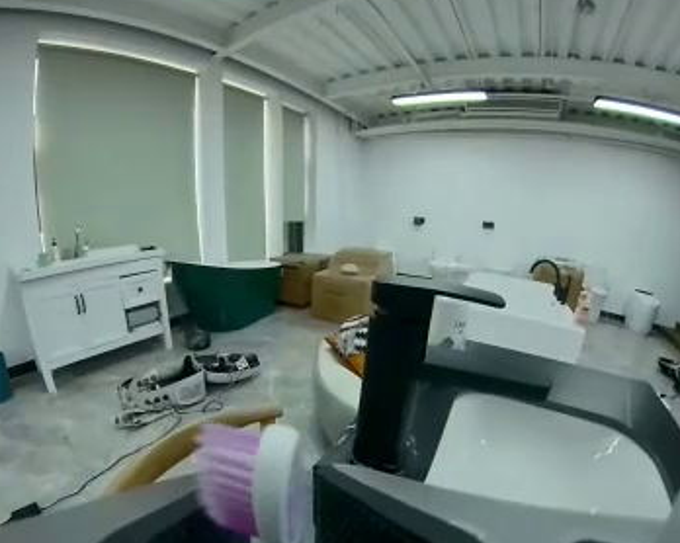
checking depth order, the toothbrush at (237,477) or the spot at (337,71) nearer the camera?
the toothbrush at (237,477)

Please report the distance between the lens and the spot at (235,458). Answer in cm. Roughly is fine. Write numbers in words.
six centimetres

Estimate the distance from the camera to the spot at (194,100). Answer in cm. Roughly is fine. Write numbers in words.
two hundred fifty-five centimetres

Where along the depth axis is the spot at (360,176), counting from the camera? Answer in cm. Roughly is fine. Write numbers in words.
five hundred thirty-nine centimetres

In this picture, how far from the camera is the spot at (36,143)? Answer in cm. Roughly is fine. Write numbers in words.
one hundred thirty-eight centimetres

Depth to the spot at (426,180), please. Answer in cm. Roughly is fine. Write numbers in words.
four hundred ninety-three centimetres

